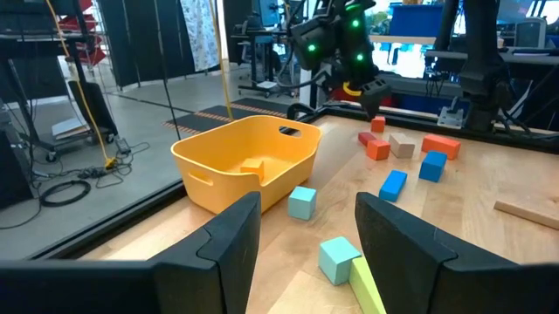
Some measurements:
In reality, the larger of the light-blue cube at x=338, y=252 and the yellow tray at x=212, y=153 is the yellow tray.
The displacement taking the light-blue cube at x=338, y=252 to the yellow tray at x=212, y=153, expressed in the camera's left/right, up/down and forward/back, is 6.4 inches to the left, 4.0 inches up and 6.5 inches forward.
For the small orange cube at x=379, y=125 to end up where the light-blue cube at x=338, y=252 is, the camera-frame move is 6.8 inches to the left, 6.8 inches down and 15.2 inches back.
